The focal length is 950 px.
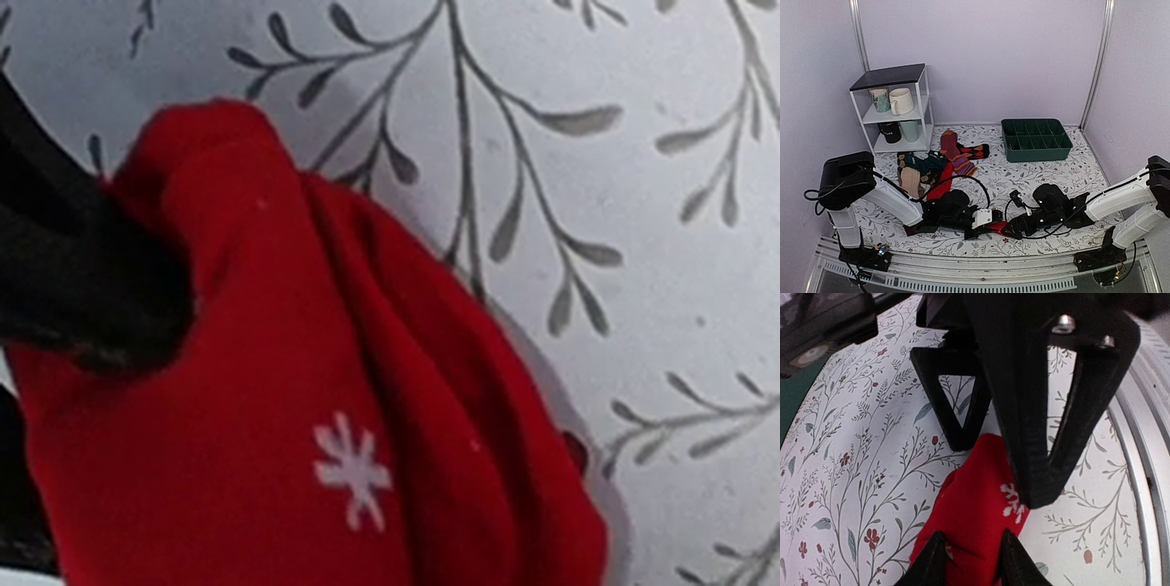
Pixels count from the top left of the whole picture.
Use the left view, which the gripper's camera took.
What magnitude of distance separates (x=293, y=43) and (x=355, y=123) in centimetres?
1.8

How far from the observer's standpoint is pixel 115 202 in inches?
4.42

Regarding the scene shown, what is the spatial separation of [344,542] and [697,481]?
0.139 ft

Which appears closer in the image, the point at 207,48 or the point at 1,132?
the point at 1,132

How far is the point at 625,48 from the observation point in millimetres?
115

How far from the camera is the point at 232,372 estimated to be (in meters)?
0.10

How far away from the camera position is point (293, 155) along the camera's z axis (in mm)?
136

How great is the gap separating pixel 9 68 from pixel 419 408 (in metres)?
0.12

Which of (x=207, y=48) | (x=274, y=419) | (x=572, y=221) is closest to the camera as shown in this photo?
(x=274, y=419)

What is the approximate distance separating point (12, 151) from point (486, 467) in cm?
6.7

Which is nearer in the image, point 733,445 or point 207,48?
point 733,445

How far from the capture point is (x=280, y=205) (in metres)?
0.11

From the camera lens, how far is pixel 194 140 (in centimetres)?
11.4

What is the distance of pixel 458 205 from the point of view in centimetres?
12.3

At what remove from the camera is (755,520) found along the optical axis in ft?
0.33

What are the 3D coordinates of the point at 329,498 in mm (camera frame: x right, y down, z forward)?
(-6, 20, 91)

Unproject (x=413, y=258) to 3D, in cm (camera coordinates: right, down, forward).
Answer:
(0.3, -0.4, 11.5)
